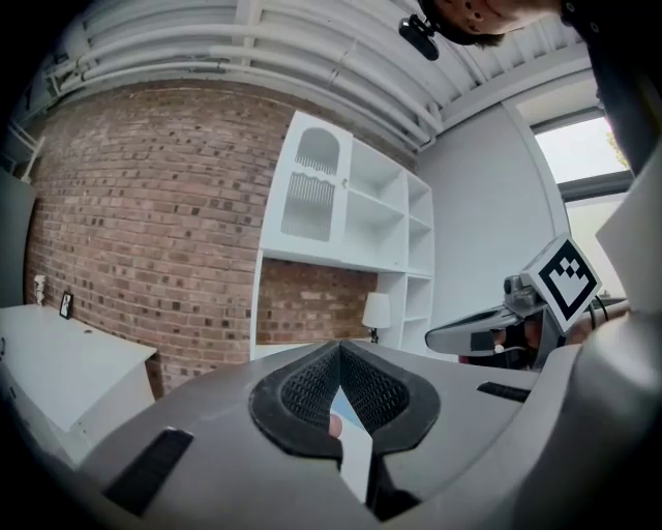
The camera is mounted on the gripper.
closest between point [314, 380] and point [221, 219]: point [314, 380]
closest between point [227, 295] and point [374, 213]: point [227, 295]
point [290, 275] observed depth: 0.81 m
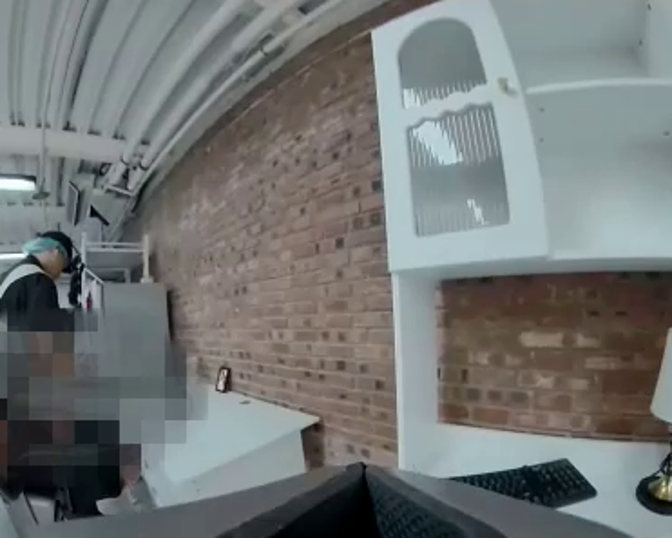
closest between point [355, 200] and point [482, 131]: point [482, 131]
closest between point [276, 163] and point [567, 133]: point [567, 133]
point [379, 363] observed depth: 0.91 m
